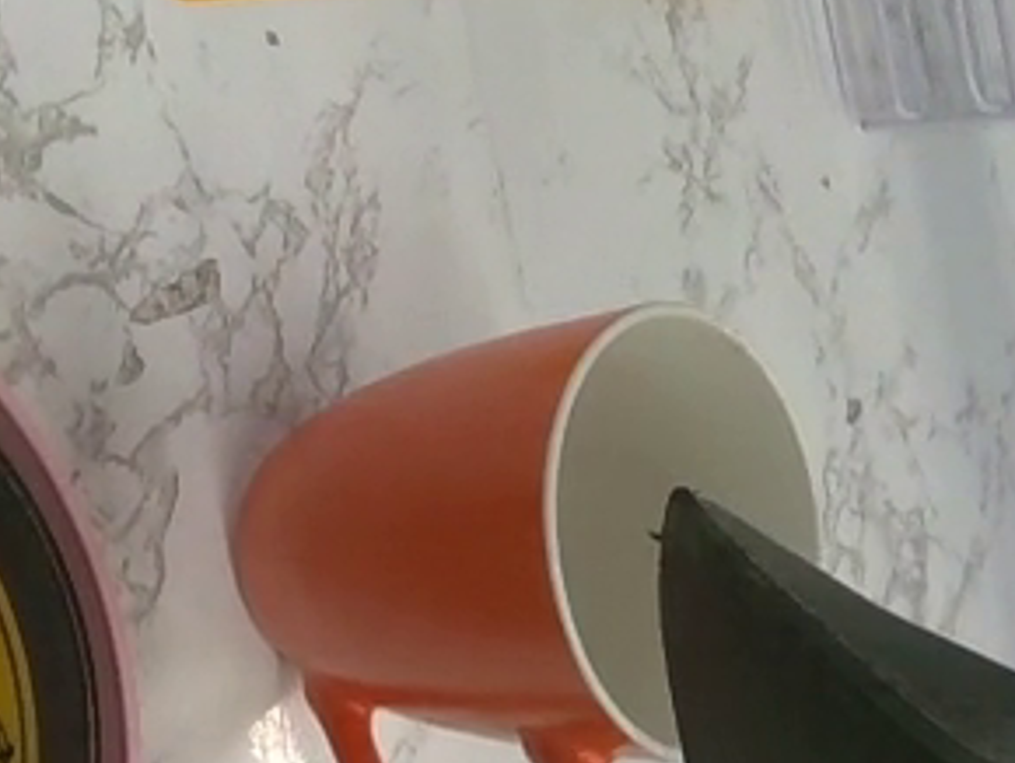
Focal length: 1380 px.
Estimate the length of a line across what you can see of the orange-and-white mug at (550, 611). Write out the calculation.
True span ≈ 11.2 cm
Edges: (326, 731), (811, 473)
Apparent span = √((811 - 326)² + (731 - 473)²) = 549 px
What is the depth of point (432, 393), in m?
0.261
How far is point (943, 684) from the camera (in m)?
0.092
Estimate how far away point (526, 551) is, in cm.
22.4
